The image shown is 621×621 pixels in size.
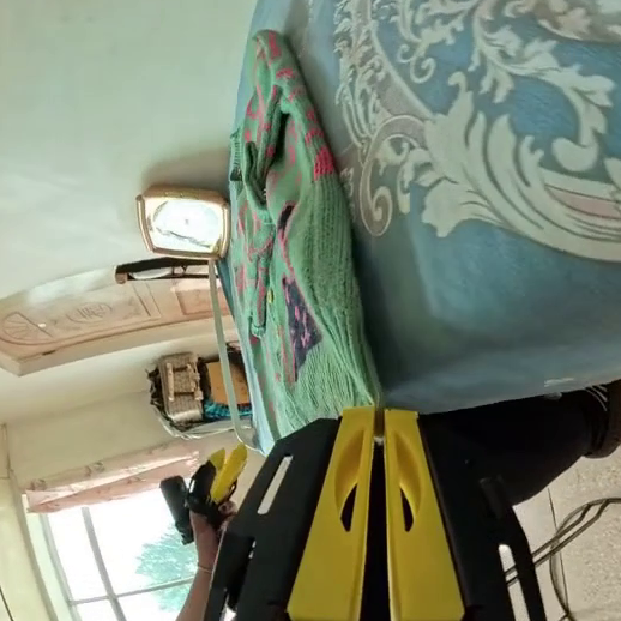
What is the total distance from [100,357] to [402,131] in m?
3.239

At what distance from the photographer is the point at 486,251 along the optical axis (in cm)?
14.7

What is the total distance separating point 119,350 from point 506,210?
3.177 m

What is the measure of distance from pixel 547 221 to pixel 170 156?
1.465 meters

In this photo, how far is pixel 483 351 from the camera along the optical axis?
0.175 meters

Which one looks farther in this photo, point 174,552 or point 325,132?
point 174,552

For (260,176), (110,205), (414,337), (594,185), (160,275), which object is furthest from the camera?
(160,275)

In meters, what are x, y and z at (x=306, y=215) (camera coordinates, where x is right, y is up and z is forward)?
(-0.006, 0.094, 0.335)

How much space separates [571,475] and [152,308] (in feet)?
9.000

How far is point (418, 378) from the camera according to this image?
0.237m

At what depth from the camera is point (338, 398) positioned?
339mm

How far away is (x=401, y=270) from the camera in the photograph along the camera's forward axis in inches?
8.88

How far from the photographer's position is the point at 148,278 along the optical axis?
1961 mm

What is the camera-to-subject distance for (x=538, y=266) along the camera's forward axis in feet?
0.401

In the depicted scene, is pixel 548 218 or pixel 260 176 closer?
pixel 548 218

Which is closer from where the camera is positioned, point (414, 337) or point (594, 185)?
point (594, 185)

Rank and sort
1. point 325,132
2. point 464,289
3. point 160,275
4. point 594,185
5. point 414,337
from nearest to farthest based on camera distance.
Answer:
point 594,185 < point 464,289 < point 414,337 < point 325,132 < point 160,275

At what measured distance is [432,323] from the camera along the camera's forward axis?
0.647 feet

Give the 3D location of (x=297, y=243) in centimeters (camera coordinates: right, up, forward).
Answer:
(-1.3, 6.5, 33.4)

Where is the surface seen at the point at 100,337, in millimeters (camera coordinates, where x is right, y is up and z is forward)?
(-1813, -111, 2671)

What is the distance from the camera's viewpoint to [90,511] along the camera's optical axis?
3207mm

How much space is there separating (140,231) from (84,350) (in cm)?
166.0

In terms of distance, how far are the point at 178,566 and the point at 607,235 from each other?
464.4cm
